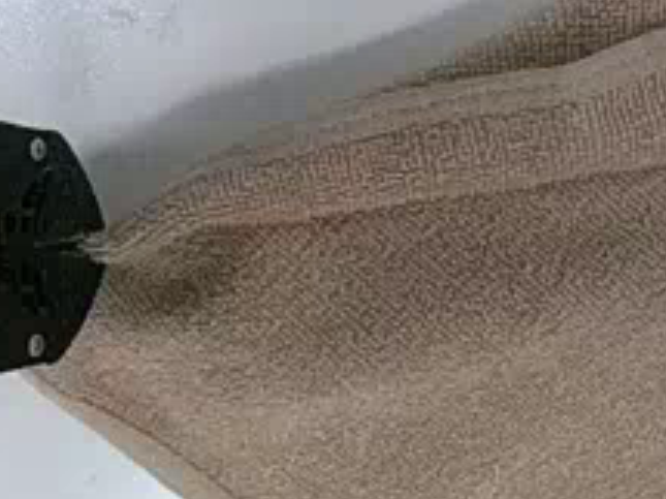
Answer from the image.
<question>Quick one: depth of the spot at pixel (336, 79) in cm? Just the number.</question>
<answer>18.7</answer>
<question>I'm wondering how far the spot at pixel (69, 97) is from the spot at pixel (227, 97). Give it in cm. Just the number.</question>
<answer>4.5</answer>
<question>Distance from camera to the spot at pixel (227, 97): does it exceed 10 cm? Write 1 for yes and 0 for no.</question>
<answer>1</answer>
